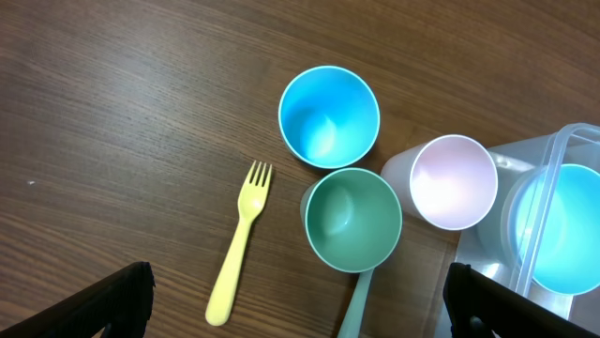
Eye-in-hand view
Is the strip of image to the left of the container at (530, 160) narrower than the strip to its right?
No

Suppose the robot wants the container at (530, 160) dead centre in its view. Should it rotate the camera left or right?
Right

